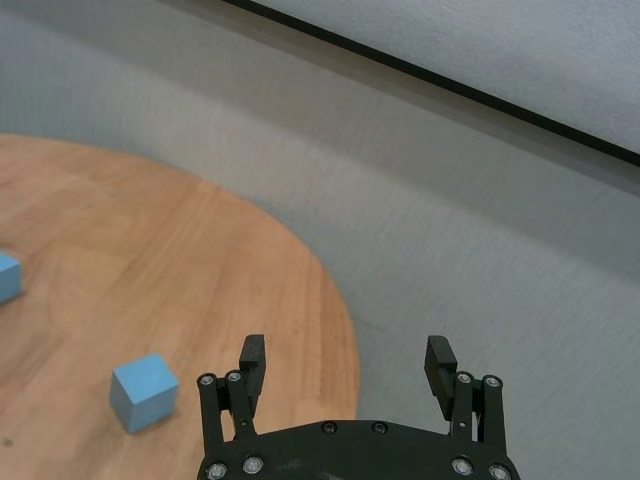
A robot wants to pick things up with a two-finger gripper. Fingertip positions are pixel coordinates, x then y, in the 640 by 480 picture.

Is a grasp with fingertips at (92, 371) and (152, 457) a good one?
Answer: Yes

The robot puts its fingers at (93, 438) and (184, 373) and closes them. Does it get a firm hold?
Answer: Yes

